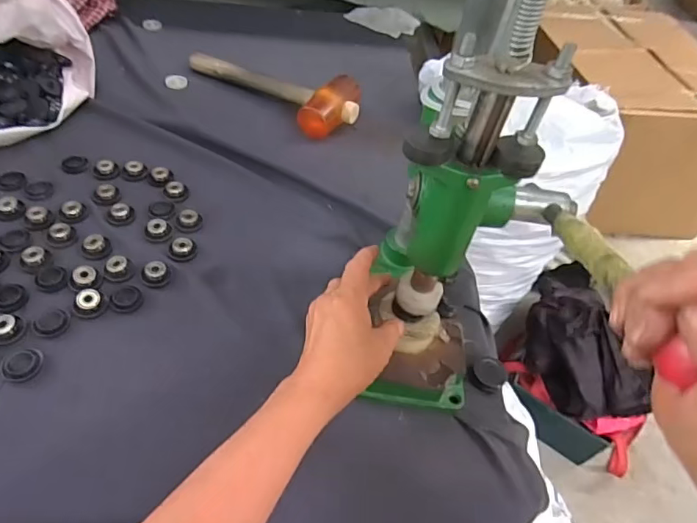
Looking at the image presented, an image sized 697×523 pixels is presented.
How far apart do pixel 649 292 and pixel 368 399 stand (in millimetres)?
280

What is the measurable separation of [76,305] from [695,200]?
4.934 ft

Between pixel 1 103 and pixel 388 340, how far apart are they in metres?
0.601

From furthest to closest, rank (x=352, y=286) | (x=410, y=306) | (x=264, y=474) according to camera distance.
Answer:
(x=410, y=306) → (x=352, y=286) → (x=264, y=474)

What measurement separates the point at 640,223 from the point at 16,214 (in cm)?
148.2

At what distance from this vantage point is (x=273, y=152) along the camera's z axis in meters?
0.689

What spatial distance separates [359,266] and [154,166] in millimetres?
355

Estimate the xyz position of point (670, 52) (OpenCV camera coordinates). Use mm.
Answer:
(898, -587, 1484)

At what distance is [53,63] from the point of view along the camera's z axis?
2.278 ft

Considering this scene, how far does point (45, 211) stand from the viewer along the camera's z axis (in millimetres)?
554

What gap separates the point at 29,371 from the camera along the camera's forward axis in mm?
424

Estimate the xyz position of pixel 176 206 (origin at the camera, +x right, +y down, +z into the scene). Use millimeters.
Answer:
(-211, -68, 594)

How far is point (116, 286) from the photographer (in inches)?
19.60

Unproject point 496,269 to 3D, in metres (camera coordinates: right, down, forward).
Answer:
(0.258, 0.014, 0.906)

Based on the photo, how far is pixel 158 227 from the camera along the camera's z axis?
0.563 meters

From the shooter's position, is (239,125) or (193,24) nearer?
(239,125)

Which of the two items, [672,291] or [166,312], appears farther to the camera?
[166,312]

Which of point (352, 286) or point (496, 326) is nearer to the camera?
point (352, 286)

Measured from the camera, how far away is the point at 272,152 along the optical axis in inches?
27.14

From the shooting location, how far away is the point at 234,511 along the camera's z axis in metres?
0.306

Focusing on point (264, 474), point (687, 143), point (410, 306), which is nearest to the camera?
point (264, 474)

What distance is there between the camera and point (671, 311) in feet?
0.752

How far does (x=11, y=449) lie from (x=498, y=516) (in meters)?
0.411
